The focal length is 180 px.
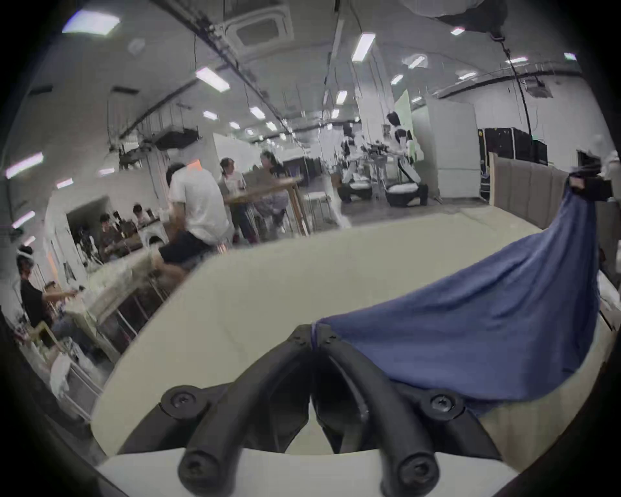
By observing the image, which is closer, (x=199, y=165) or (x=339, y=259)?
(x=339, y=259)

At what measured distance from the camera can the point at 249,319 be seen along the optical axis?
0.497 m

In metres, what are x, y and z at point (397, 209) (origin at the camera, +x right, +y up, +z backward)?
(1.387, 0.638, -2.700)

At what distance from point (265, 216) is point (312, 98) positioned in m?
6.608

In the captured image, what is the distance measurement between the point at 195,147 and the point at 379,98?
6624mm

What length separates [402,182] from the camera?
9.227 feet

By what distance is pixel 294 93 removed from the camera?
571.7cm

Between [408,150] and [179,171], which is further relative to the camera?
[408,150]

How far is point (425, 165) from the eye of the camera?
2797 mm

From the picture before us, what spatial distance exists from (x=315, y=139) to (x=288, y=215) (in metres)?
5.969

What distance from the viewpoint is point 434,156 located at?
93.89 inches

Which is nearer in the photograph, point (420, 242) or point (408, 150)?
point (420, 242)

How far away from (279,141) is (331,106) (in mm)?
2691

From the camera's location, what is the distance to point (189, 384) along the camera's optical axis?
298 mm

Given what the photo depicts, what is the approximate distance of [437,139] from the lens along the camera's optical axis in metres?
2.180

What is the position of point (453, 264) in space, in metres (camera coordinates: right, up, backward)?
(0.481, -0.053, -0.499)

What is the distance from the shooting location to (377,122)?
14.855 feet
